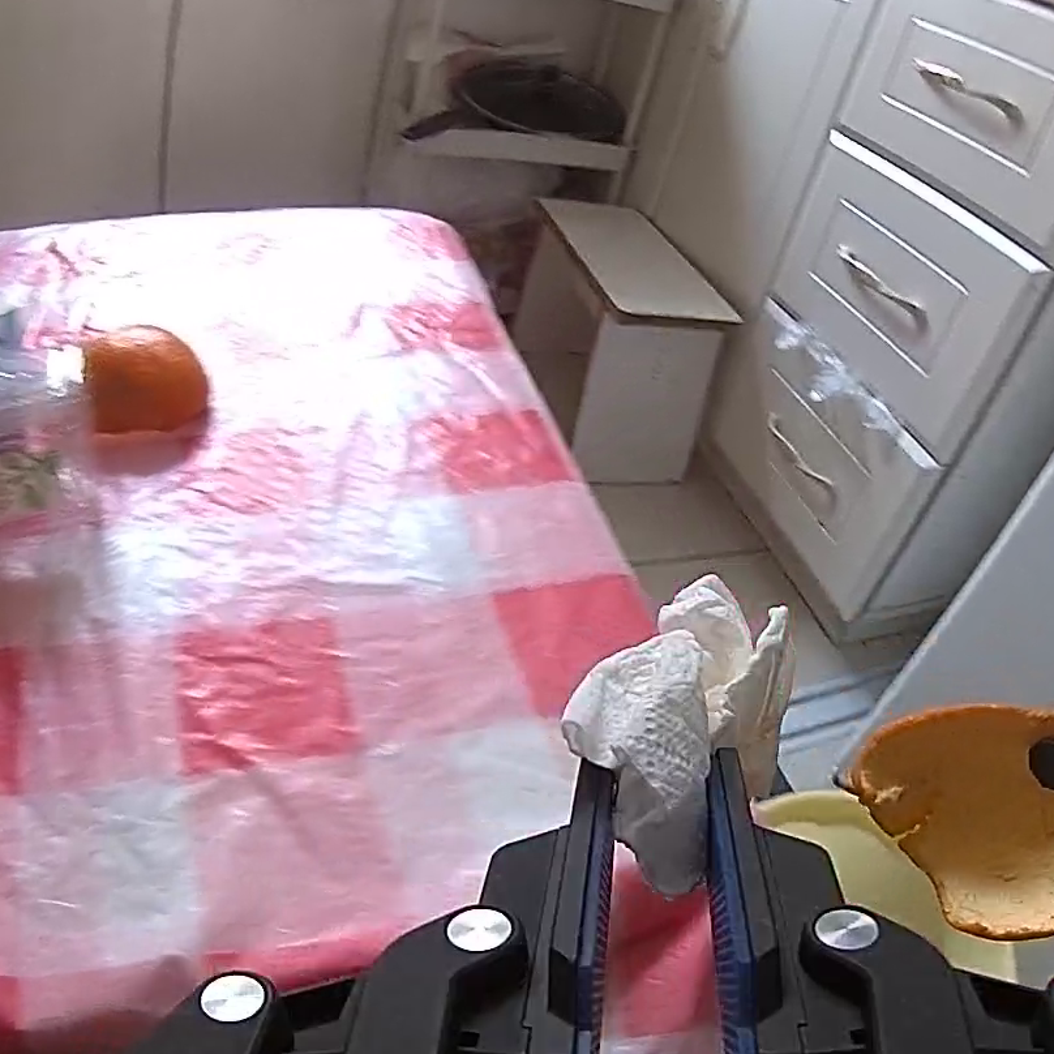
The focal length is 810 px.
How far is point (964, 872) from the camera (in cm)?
24.5
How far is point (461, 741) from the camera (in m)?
0.23
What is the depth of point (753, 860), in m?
0.09
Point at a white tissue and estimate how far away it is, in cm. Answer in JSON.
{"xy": [648, 715], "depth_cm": 11.7}
